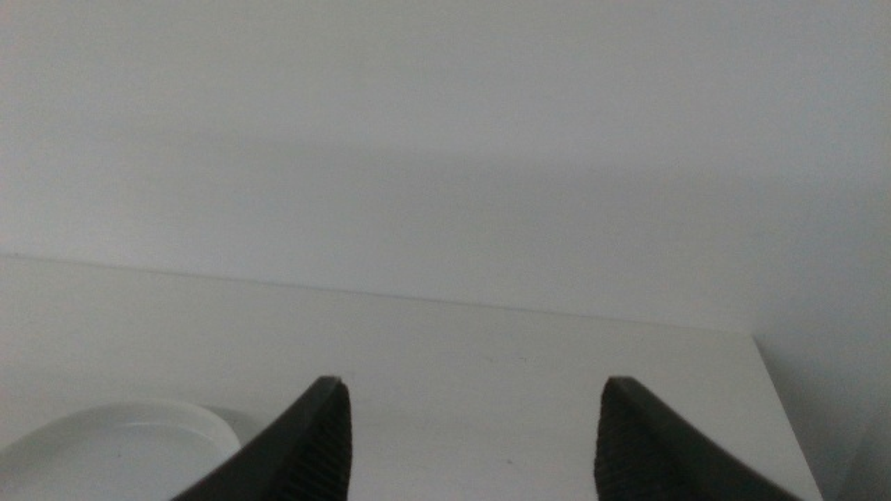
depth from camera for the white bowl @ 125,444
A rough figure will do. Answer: The white bowl @ 125,444 sits about 0.48 meters away.
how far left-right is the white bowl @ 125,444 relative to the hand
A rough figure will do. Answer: 0.25 meters left to line up with the white bowl @ 125,444.
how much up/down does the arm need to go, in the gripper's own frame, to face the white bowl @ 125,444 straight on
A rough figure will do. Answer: Should be 0.23 meters down.
